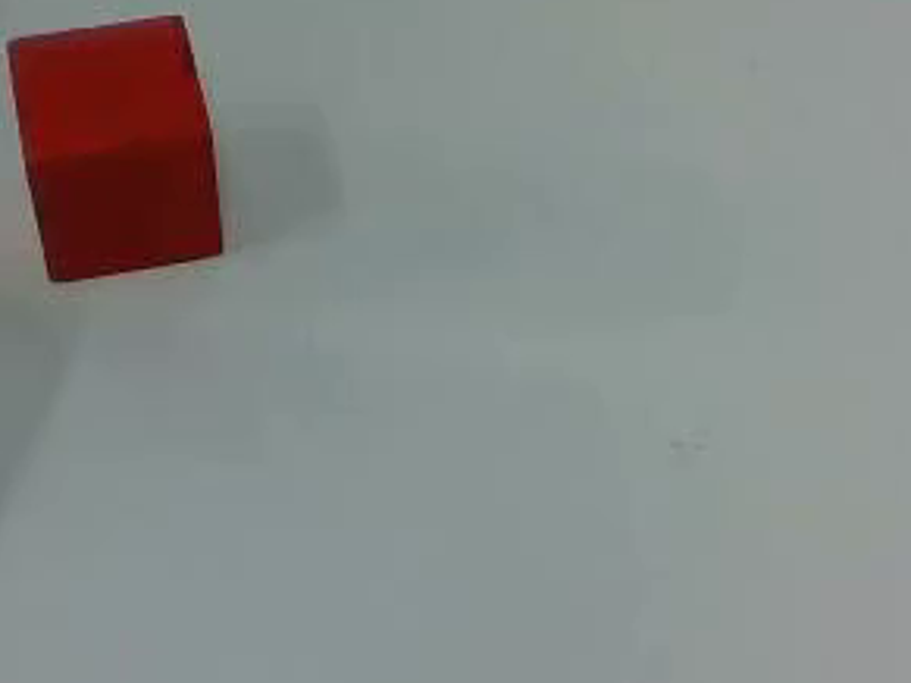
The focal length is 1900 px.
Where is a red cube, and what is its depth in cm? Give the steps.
Pixel: (120, 145)
Opposite edges: (98, 27), (138, 271)
Span in pixels = √((138 - 98)² + (271 - 27)²) = 247 px
Physical span ≈ 6.7 cm
Depth = focal length · physical span / span in pixels = 1900 · 6.7 / 247 = 51.5 cm
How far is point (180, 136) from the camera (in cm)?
49.7
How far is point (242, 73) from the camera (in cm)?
58.2
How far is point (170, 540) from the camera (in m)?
0.469
